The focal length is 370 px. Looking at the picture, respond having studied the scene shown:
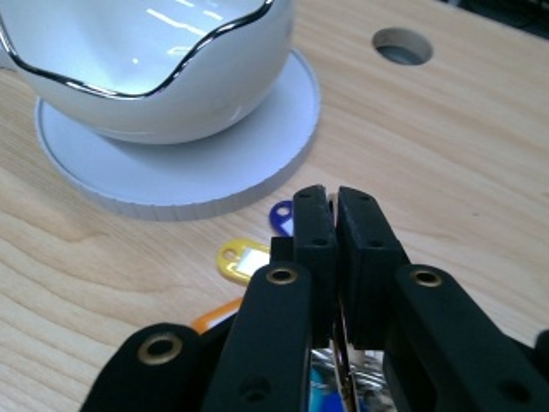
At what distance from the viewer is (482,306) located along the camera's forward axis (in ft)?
0.59

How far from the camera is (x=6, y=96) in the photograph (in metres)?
0.25

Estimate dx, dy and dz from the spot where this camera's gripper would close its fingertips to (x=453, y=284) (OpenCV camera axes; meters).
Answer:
(0.018, 0.007, -0.042)

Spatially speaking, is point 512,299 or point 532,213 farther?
point 532,213

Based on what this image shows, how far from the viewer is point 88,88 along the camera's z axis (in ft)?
0.50

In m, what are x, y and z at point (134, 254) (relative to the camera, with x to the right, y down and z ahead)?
(-0.070, 0.025, 0.191)

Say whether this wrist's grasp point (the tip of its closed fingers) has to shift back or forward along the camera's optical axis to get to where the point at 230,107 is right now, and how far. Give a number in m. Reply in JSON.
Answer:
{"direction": "forward", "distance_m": 0.062}

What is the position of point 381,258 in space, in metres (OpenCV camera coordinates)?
(0.023, 0.011, 0.077)

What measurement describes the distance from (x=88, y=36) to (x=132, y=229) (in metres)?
0.12

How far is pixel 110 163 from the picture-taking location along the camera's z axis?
20.5 centimetres

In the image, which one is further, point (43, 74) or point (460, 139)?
point (460, 139)

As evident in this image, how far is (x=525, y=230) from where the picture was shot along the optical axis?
20.4 centimetres

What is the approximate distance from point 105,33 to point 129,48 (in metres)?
0.01

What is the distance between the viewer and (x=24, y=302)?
0.18 metres

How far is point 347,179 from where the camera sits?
22.0 centimetres

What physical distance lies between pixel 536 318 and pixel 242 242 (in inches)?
6.02

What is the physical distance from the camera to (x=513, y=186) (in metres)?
0.22

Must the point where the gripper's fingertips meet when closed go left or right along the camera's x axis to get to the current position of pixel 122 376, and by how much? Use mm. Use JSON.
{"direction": "left", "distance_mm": 38}

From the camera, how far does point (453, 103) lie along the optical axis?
0.26m

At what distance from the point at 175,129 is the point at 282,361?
13.8 cm

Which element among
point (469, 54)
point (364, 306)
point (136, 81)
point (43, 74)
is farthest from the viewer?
point (469, 54)

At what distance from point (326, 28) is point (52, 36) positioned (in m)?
0.20

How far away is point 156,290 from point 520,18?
193.5 centimetres

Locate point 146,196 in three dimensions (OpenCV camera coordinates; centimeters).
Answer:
(-6.5, -0.5, 19.4)

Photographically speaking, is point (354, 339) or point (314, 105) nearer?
point (354, 339)

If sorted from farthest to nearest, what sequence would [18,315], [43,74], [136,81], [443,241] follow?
[136,81]
[443,241]
[18,315]
[43,74]

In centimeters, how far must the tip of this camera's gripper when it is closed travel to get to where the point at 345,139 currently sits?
13.8
